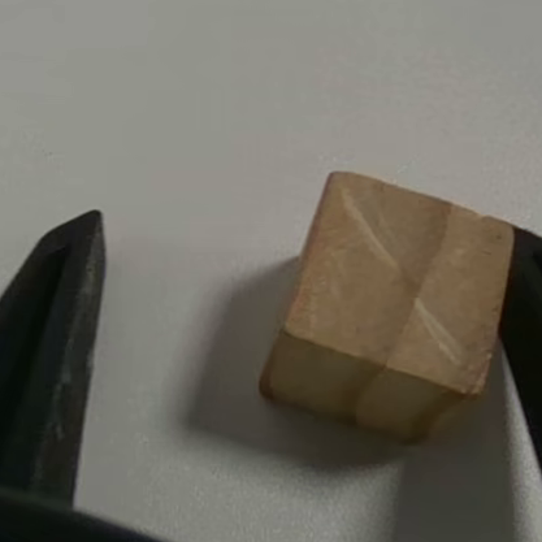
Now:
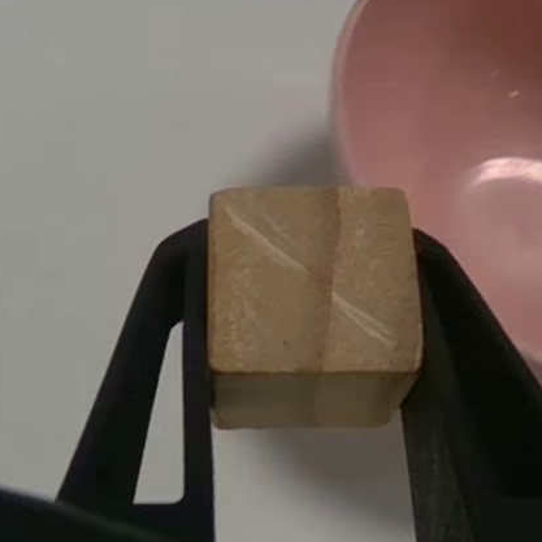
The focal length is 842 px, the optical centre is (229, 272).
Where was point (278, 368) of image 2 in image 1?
moved
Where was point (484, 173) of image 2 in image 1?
out of view
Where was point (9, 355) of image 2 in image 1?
out of view
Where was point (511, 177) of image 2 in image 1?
out of view
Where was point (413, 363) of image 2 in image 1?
on the gripper
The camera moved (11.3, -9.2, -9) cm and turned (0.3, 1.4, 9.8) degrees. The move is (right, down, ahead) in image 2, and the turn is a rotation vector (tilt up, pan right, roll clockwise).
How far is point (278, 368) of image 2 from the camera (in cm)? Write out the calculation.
Match in image 1: it moved, so can't triangulate
Depth by eye ≈ 12.0 cm
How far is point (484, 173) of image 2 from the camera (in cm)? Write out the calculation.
Match in image 1: out of view, so can't triangulate
Depth by eye ≈ 28.4 cm
